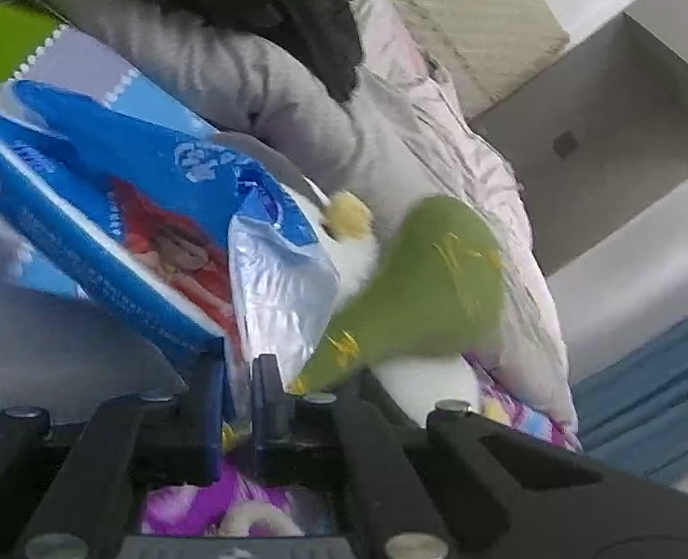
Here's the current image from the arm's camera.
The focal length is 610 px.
Input: Looking at this photo, what's the depth of point column 663, row 391?
Output: approximately 2.273m
Input: Length of the straight line joining the blue tissue pack at column 151, row 221 and point column 532, row 37?
Output: approximately 2.011m
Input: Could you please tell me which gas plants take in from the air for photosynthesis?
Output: Carbon dioxide
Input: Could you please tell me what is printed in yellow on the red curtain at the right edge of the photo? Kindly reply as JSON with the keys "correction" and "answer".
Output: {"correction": "The fabric at the right edge is blue, not red.", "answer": "No yellow print can be seen on it."}
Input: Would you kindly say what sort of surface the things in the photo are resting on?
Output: Rumpled bedding and fabric
Input: In this picture, how far from the camera is point column 532, row 37?
Output: approximately 1.879m
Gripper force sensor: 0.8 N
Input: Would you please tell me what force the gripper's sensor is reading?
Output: 0.8 N
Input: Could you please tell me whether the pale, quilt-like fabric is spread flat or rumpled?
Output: It is rumpled and bunched up.
Input: Tell me the distance from the viewpoint to the blue tissue pack at column 151, row 221.
Output: approximately 0.167m
